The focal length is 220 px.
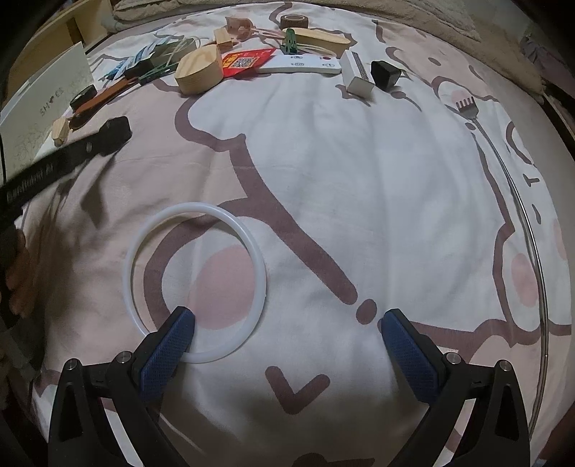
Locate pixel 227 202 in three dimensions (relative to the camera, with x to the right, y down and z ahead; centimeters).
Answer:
(-3.3, -2.4, 11.3)

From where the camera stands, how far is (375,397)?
0.089 m

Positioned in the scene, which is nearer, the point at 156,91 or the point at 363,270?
the point at 363,270

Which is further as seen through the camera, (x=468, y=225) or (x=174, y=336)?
(x=468, y=225)

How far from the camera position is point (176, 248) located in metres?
0.104

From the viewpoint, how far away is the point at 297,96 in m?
0.147

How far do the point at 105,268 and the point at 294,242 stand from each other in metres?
0.111

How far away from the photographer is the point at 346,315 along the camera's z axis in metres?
0.100

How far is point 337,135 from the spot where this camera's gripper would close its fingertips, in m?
0.116

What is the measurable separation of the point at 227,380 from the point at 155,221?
9.2 centimetres

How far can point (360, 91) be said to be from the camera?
149 millimetres

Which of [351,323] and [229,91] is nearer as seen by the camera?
[351,323]

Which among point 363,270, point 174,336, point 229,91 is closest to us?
point 174,336

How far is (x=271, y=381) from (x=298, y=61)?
258 mm

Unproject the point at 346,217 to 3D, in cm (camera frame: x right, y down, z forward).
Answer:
(3.0, -1.5, 11.4)

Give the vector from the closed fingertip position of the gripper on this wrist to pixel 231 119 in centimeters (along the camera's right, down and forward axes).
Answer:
(-4.2, -12.7, 0.6)

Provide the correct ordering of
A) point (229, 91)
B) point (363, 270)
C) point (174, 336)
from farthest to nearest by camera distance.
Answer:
point (229, 91) → point (363, 270) → point (174, 336)

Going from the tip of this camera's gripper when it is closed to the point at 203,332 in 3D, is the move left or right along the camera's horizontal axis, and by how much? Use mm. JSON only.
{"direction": "left", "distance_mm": 43}

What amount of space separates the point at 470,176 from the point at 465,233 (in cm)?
6.3

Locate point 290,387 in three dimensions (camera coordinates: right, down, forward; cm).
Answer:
(0.0, 6.7, 9.1)

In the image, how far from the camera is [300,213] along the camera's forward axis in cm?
11.3

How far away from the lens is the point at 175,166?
120 mm

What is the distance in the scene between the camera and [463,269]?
0.107 meters

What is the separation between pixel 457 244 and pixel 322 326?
10.0cm

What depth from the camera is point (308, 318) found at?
99 millimetres

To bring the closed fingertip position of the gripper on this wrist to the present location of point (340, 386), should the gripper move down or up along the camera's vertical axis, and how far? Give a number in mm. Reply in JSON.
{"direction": "down", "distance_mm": 31}

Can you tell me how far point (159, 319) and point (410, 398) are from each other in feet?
0.465
